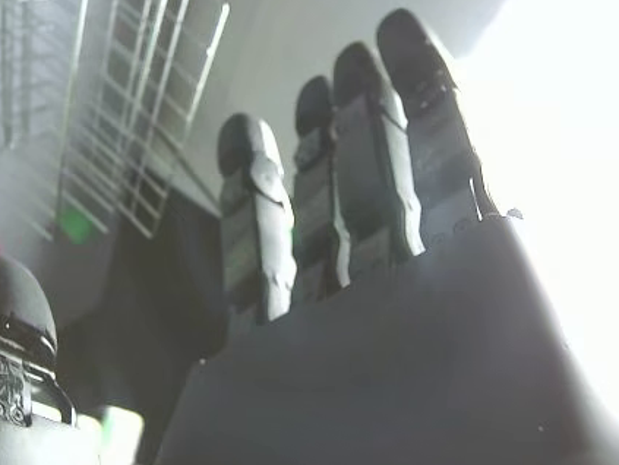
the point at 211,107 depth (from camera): 48.9 centimeters
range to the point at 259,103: 46.4 centimeters
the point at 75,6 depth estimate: 31.8 centimeters
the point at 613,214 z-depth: 39.9 centimeters
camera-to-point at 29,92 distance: 34.1 centimeters
